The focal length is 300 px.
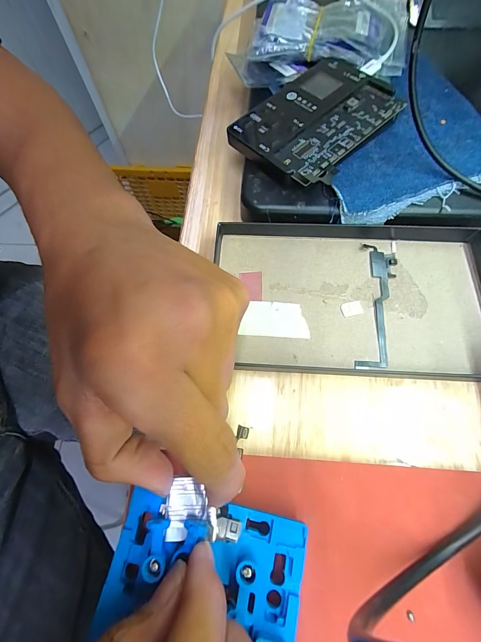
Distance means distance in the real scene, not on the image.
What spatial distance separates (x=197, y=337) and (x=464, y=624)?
0.533 feet

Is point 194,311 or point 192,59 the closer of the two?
point 194,311

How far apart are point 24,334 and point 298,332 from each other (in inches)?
10.98

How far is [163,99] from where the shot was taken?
56.7 centimetres

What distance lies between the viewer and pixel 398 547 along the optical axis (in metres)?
0.14

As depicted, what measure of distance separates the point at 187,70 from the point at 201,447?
0.69 metres

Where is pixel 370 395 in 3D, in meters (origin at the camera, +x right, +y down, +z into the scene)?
(0.074, 0.043, 0.170)

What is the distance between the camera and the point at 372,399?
168 millimetres

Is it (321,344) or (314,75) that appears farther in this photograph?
(314,75)

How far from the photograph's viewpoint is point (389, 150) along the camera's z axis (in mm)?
206

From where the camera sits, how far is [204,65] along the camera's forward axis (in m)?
0.53

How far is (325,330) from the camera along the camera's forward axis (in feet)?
0.60

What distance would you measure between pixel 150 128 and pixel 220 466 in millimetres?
688

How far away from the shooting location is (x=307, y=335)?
0.599 feet

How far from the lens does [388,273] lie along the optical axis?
195 mm

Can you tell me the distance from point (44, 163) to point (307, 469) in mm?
201

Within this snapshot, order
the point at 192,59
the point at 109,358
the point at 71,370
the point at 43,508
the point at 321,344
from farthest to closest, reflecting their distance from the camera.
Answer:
the point at 192,59 > the point at 43,508 > the point at 321,344 > the point at 71,370 > the point at 109,358

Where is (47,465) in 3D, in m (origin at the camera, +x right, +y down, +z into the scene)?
(-0.242, 0.181, 0.375)

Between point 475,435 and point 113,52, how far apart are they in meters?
0.72

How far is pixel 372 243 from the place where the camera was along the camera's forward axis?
0.671ft

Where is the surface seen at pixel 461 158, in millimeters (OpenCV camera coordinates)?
(148, -108, 200)

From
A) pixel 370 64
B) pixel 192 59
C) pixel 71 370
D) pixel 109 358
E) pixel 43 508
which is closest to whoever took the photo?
pixel 109 358

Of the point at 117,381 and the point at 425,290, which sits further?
the point at 425,290
